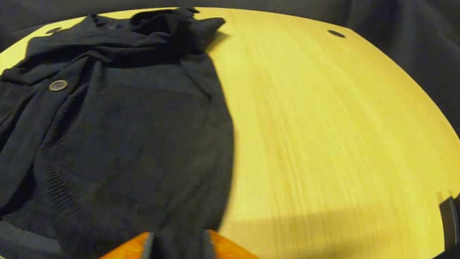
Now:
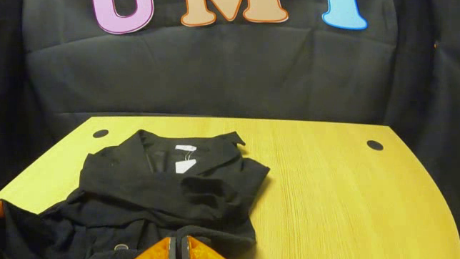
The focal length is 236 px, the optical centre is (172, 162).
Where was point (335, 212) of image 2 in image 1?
[299, 61]
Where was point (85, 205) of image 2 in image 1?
[35, 68]
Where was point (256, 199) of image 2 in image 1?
[212, 47]
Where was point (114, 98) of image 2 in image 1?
[69, 7]
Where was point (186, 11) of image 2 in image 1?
out of view
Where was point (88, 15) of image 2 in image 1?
out of view
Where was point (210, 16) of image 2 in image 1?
out of view
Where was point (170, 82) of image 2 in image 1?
out of view
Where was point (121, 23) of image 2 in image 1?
out of view
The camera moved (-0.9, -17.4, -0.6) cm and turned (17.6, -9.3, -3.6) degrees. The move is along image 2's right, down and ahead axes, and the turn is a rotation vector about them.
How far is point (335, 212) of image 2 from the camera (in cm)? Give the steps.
Match in image 1: (299, 61)
Lens distortion: too large to triangulate
Depth ~ 33.0 cm
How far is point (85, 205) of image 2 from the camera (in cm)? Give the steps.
Match in image 1: (35, 68)
Lens distortion: too large to triangulate
Depth ~ 40.5 cm
